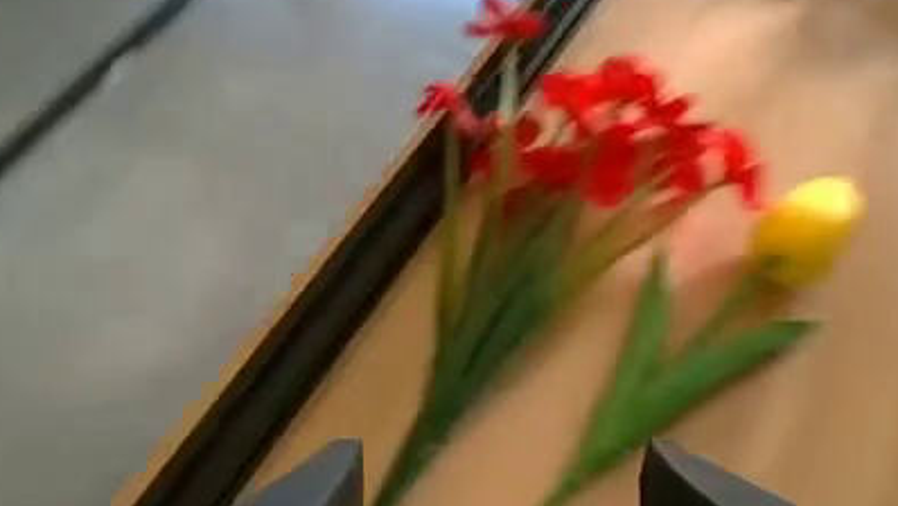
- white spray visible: No
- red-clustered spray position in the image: 603,134
